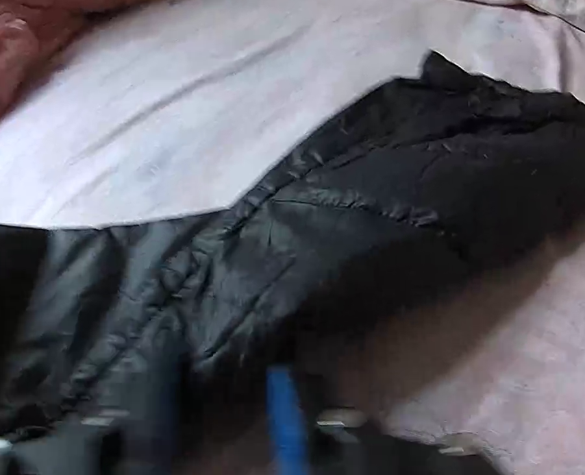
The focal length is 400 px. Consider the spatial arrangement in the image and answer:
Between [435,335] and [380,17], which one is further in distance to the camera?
[380,17]

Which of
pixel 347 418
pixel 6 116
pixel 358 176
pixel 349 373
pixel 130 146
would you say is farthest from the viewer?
pixel 6 116

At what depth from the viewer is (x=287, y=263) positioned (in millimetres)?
123

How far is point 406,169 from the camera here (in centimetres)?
13.6

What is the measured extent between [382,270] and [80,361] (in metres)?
0.115

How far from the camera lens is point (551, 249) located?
0.131 metres

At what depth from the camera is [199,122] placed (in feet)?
0.838

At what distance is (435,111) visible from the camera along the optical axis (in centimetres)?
17.2

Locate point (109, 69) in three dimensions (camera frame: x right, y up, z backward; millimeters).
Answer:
(-203, 196, -394)

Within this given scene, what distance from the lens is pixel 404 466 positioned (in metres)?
0.068

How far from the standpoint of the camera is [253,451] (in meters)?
0.109

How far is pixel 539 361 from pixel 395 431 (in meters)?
0.052

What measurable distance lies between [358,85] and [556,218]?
150 mm

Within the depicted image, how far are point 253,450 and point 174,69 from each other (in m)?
0.332

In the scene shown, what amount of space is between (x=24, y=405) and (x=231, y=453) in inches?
3.44

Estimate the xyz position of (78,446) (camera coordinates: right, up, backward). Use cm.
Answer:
(-4.0, -4.1, -6.1)

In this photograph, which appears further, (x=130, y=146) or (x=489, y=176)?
(x=130, y=146)

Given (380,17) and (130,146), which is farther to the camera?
(380,17)

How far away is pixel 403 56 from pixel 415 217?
7.13 inches

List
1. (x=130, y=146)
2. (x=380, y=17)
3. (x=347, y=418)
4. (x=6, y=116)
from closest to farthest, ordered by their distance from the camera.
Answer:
(x=347, y=418)
(x=130, y=146)
(x=380, y=17)
(x=6, y=116)

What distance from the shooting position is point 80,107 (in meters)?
0.341

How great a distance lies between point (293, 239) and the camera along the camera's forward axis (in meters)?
0.130

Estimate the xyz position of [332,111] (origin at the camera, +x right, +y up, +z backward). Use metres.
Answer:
(0.025, 0.073, -0.225)
